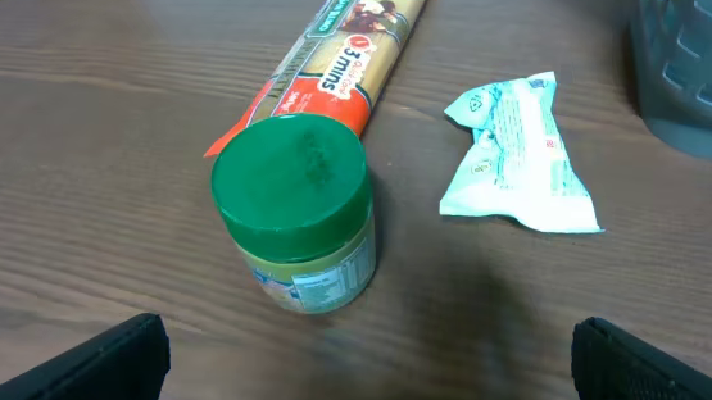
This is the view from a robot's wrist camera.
depth of the spot at (x=123, y=113) - 33.6 cm.
additional distance the spot at (x=404, y=68) beyond the spot at (x=338, y=262) - 16.3 cm.
range to the spot at (x=361, y=280) - 21.2 cm.
line length the spot at (x=338, y=262) to the spot at (x=180, y=251) - 11.9 cm.
distance camera to the spot at (x=180, y=251) - 25.1 cm.
distance from camera to the spot at (x=484, y=268) - 22.8 cm.
distance from camera to the spot at (x=281, y=310) - 22.3 cm.
